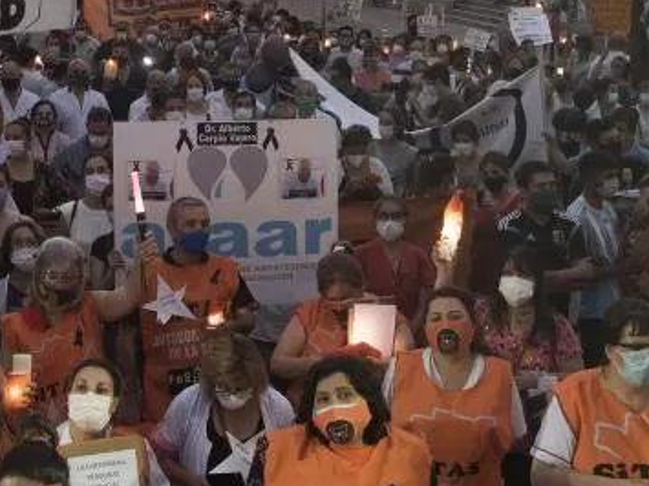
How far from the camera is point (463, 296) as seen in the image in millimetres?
5579

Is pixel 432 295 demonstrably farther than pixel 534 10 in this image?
No

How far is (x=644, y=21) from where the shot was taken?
1524cm

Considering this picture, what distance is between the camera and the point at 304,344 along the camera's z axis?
6.38 metres

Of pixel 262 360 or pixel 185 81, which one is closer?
pixel 262 360

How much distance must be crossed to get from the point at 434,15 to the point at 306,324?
48.7 feet

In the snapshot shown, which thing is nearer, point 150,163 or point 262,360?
point 262,360

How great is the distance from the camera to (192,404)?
5.52 m

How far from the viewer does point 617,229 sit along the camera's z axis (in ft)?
28.8

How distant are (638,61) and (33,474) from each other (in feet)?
41.1

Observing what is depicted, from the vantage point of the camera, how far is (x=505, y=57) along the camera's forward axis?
18.0 m

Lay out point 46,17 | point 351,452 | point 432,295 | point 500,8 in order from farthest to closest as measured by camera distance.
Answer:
point 500,8 > point 46,17 > point 432,295 > point 351,452

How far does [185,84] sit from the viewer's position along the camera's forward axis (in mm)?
13137

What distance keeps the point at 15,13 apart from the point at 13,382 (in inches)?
282

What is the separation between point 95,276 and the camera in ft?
24.4

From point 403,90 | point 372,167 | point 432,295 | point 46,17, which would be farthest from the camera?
point 403,90

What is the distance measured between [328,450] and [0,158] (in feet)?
19.3

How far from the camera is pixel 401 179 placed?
11.2 meters

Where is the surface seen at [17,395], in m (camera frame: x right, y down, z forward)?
(-1.15, 0.57, 5.44)

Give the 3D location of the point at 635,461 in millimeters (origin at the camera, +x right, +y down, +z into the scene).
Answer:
(1013, 710, 4964)

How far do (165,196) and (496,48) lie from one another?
1180cm

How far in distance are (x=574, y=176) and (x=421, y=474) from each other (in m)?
6.93

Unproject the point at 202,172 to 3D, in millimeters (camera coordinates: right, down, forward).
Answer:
(-716, -410, 8451)
